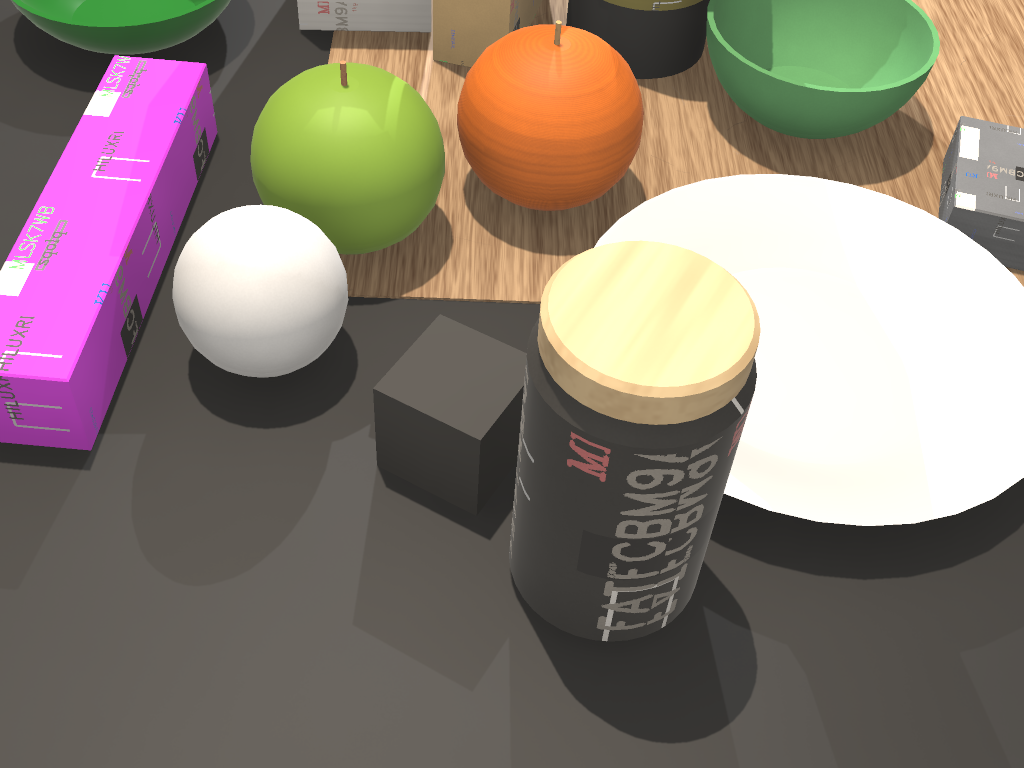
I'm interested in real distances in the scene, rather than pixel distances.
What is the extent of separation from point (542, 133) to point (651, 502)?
0.692ft

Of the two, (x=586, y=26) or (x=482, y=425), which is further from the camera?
(x=586, y=26)

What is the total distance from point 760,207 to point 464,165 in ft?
0.464

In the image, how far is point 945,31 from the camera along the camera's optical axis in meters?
0.680

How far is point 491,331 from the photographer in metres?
0.505

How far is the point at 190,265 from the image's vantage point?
0.442 meters

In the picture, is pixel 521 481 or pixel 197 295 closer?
pixel 521 481

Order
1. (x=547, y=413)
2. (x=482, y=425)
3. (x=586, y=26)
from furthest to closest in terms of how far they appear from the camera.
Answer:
(x=586, y=26) > (x=482, y=425) > (x=547, y=413)

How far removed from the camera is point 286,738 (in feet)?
1.249

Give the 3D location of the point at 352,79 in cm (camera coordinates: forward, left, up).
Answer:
(48.9, 6.5, 12.4)

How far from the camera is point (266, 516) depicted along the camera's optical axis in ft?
1.434

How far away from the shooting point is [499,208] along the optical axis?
21.92 inches

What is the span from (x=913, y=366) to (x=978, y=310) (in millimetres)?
40

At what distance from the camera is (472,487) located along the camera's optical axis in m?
0.431

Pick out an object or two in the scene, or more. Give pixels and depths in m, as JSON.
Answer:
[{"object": "plate", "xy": [859, 347], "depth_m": 0.503}, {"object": "cube", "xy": [451, 413], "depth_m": 0.416}]

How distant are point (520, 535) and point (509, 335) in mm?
131

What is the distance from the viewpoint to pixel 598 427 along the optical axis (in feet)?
1.077

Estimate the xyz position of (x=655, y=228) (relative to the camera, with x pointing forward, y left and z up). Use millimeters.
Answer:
(525, -63, 68)
